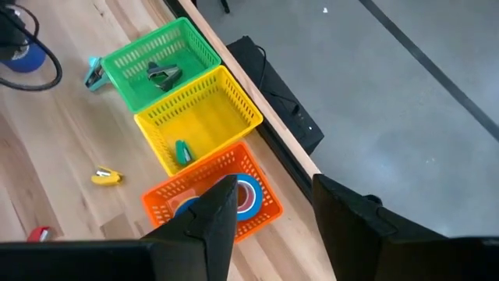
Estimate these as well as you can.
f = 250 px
Find the displacement vector from the gripper fingertips to the blue tape roll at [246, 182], in cm, with components along the camera axes, x right, y up, z backward.
-2.1, -3.7, -23.1
